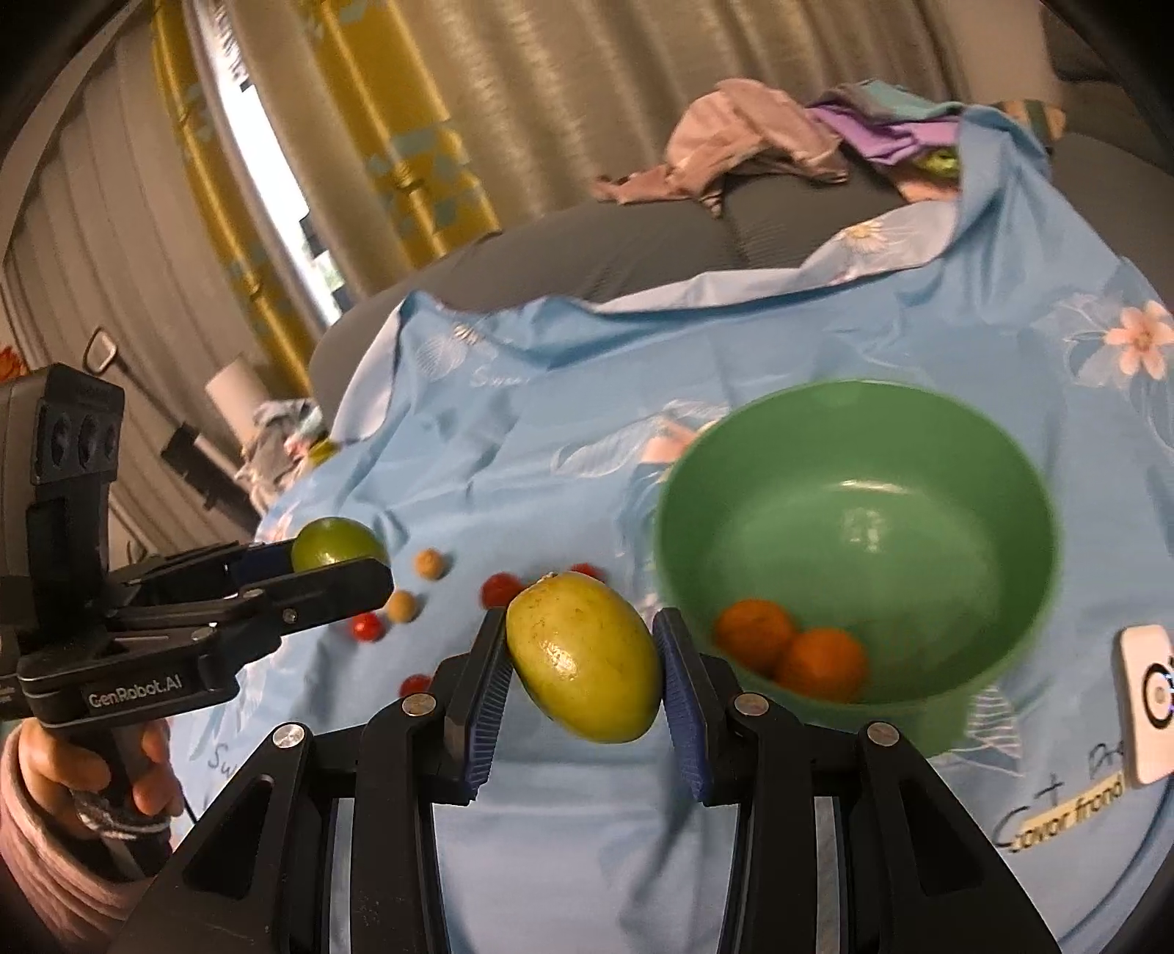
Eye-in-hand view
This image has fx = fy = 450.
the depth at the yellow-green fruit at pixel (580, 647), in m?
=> 0.095 m.
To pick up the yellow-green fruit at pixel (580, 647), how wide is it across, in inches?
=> 1.2 in.
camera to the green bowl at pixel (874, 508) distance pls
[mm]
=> 249 mm.
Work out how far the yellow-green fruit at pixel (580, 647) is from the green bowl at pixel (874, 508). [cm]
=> 24.3 cm.
